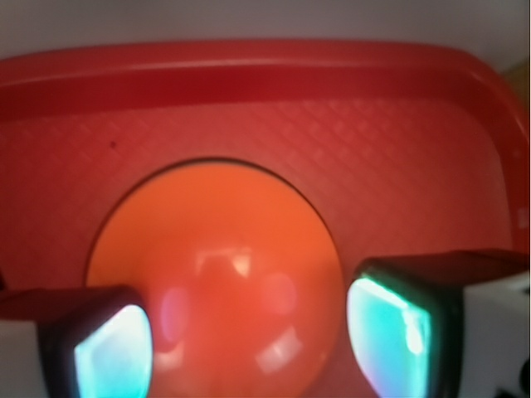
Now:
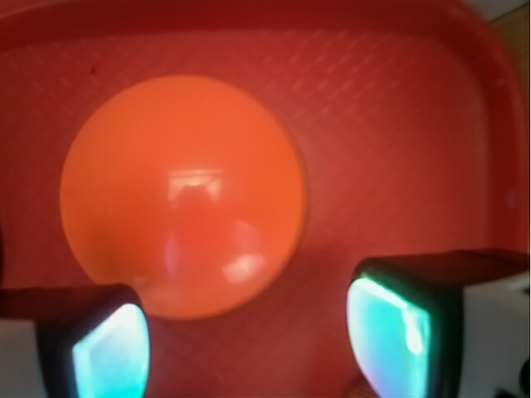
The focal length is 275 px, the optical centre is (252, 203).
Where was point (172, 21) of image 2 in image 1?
[193, 95]
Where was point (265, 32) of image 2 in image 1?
[283, 103]
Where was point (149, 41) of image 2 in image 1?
[170, 115]
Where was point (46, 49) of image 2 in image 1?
[63, 121]
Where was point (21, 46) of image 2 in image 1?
[36, 117]
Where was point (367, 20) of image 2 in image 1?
[382, 86]
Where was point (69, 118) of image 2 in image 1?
[88, 194]
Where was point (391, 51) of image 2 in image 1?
[406, 115]
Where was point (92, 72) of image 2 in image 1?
[112, 146]
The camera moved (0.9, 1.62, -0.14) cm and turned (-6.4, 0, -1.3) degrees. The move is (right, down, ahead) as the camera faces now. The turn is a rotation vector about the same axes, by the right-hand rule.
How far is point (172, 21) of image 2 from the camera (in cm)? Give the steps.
Same point in image 1: (193, 95)
Lens distortion: too large to triangulate
Estimated depth ≈ 10.1 cm
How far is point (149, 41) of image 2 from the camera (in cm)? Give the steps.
Same point in image 1: (170, 115)
Lens distortion: too large to triangulate
Estimated depth ≈ 10.3 cm
